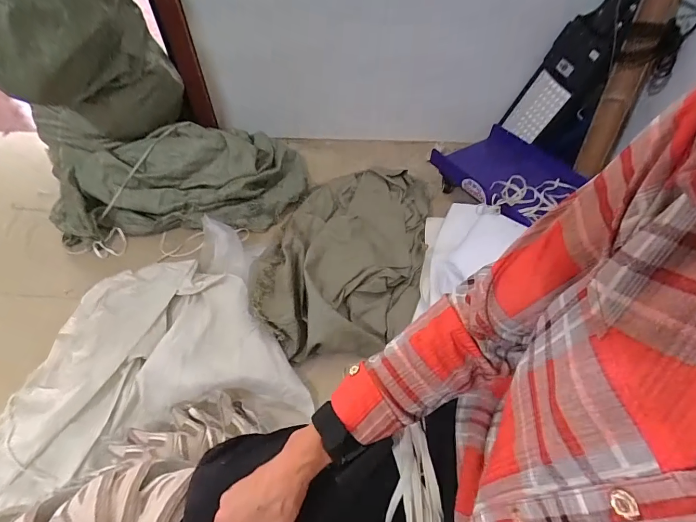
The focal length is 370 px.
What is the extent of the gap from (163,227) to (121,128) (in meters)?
0.334

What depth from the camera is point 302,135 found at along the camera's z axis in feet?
4.664

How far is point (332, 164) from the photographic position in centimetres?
152.4

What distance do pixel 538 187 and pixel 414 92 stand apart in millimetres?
501

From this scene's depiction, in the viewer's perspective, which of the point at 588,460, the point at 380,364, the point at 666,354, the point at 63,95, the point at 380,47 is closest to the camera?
the point at 666,354

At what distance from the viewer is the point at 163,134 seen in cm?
107.2

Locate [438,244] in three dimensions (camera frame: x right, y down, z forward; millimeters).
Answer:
(261, -46, 1062)

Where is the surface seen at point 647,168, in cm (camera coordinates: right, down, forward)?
(15.7, -4.8, 19.6)

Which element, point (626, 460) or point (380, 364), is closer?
point (626, 460)

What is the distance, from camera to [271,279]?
902 millimetres

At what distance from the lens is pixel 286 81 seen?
40.57 inches

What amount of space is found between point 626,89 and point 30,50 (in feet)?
4.903

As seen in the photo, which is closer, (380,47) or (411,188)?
(380,47)

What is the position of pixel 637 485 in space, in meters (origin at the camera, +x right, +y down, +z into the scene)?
(0.135, 0.105, 0.172)

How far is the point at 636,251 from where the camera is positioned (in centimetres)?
18.4

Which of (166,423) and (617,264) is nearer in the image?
(617,264)

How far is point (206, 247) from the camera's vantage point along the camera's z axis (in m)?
1.016

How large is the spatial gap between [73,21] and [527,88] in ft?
4.524

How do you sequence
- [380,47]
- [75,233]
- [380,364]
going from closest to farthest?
1. [380,364]
2. [380,47]
3. [75,233]

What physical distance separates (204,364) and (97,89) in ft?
2.675

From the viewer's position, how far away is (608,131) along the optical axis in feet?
3.738

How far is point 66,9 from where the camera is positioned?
781 millimetres

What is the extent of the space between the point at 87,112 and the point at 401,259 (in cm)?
98.0
